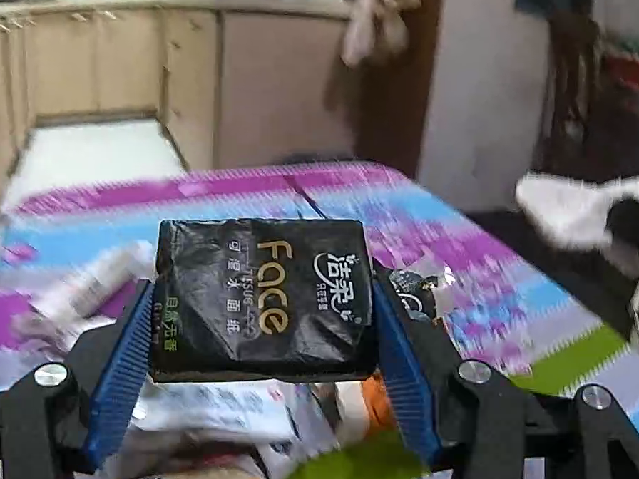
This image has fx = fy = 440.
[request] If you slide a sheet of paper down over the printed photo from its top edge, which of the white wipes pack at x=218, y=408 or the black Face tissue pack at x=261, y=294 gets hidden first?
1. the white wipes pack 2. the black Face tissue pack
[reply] 2
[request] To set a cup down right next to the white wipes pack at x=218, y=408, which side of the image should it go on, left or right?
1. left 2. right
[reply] 1
